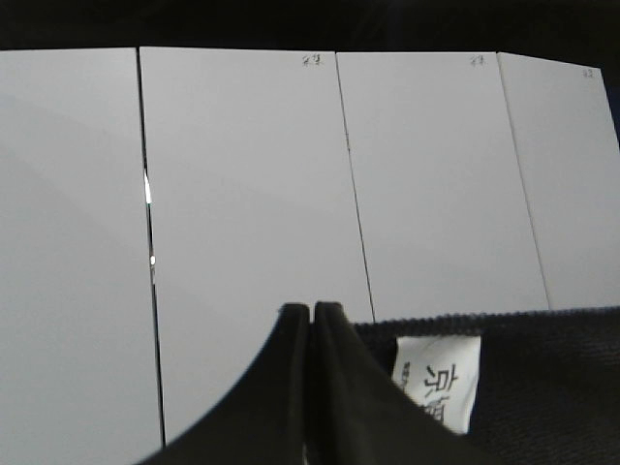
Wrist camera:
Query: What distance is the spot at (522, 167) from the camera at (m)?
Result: Approx. 1.008 m
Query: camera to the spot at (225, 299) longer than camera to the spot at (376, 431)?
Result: Yes
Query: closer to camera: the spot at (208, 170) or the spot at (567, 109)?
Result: The spot at (208, 170)
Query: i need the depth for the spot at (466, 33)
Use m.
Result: Approx. 1.918 m
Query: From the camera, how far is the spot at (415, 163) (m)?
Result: Approx. 0.934 m
